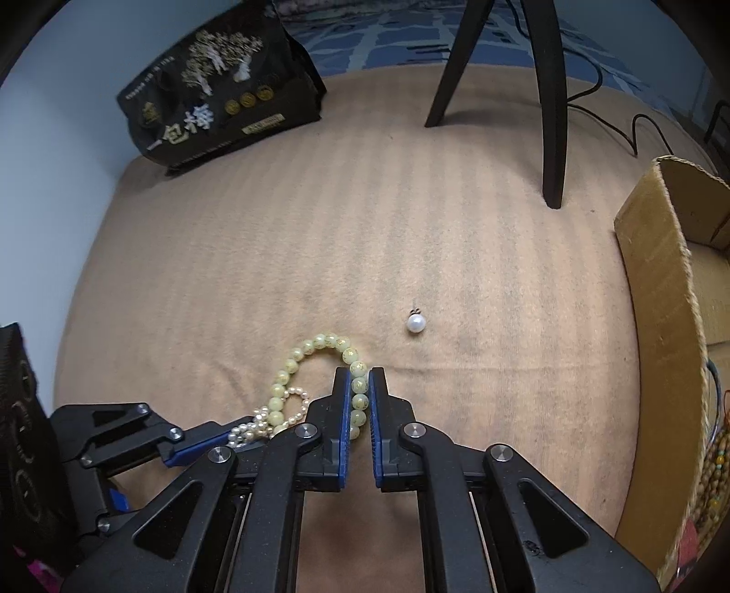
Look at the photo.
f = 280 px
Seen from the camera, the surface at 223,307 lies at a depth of 17.4 cm.
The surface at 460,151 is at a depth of 17.1 cm.
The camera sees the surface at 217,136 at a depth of 23.5 cm.
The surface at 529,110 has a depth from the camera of 17.3 cm.
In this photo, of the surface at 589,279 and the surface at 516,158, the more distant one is the surface at 516,158.
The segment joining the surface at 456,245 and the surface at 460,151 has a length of 8.4 cm.
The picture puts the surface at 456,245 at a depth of 14.5 cm.
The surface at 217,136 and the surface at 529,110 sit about 31.3 cm from each other.
